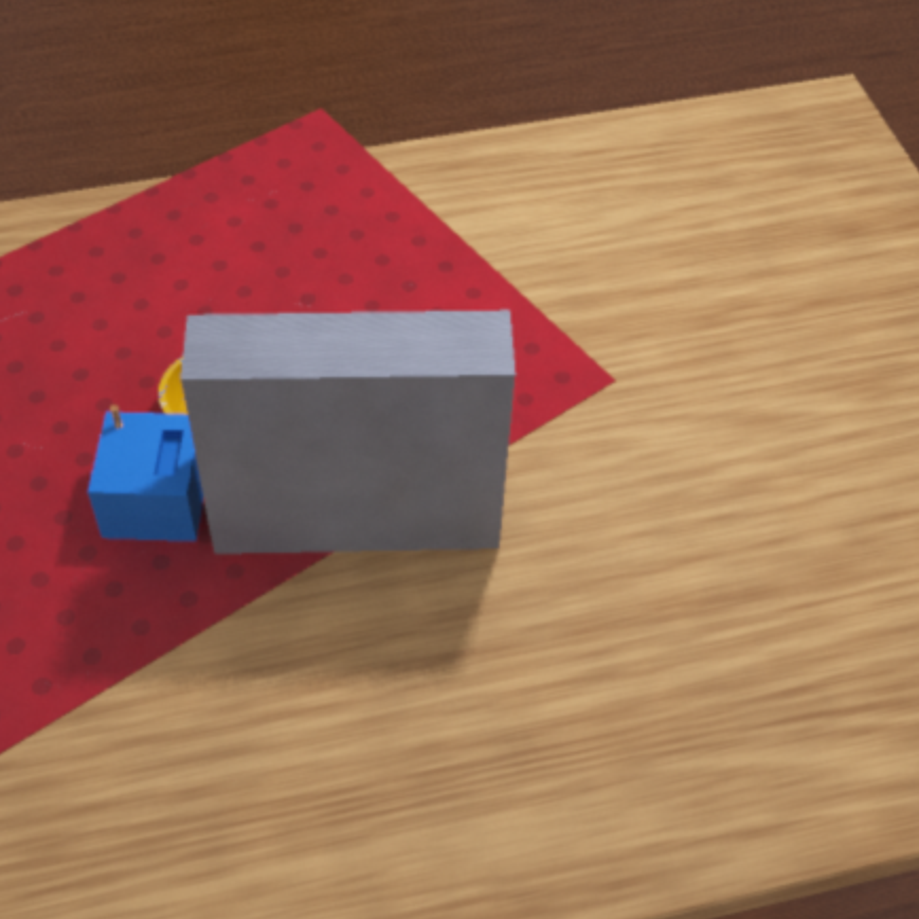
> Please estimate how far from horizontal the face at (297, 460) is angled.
90 deg
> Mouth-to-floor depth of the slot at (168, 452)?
0.4 inches
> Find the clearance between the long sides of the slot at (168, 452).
0.6 inches
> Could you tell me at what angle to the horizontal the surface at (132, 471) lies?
0 deg
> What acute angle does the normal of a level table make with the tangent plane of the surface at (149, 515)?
0 deg
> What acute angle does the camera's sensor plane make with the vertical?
53 deg
